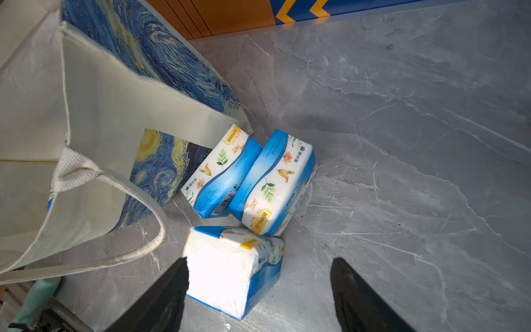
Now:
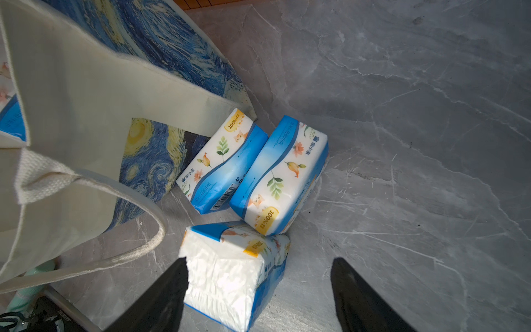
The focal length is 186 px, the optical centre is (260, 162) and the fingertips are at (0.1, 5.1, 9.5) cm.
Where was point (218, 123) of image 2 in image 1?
[218, 136]
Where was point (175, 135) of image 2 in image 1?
[180, 145]
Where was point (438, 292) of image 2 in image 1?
[420, 286]
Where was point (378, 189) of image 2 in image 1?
[362, 194]
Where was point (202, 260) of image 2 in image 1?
[204, 255]
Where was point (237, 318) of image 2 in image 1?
[234, 304]
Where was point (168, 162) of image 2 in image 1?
[172, 170]
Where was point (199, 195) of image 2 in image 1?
[201, 201]
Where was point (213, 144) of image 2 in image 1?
[214, 155]
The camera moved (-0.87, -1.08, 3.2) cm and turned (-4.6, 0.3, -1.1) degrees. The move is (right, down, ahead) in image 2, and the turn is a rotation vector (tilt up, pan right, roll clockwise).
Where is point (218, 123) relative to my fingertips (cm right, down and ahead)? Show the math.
Match in image 1: (218, 136)
Lens distortion: small
With the camera's turn undone = (218, 136) rotated by (4.6, -0.3, 1.1) degrees = (217, 120)
Shift in y = 120 - 123 = -3 px, too small to triangulate
Estimated depth ~ 28.9 cm
Right of the camera ~ -6.5 cm
Down from the camera ~ -5.7 cm
Offset = (right, down, depth) - fingertips = (-6.5, -5.7, 28.9) - (0.1, 5.1, 9.5) = (-6.6, -10.8, 19.4) cm
Between the fingers? no
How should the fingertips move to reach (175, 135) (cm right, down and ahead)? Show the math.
Match in image 1: (180, 145)
Lens distortion: small
With the camera's turn undone = (180, 145) rotated by (4.6, -0.3, 1.1) degrees = (178, 128)
Shift in y = 128 - 135 = -7 px, too small to triangulate
Estimated depth ~ 24.9 cm
Right of the camera ~ -11.3 cm
Down from the camera ~ -3.4 cm
Offset = (right, down, depth) - fingertips = (-11.3, -3.4, 24.9) - (0.1, 5.1, 9.5) = (-11.4, -8.5, 15.4) cm
Between the fingers? no
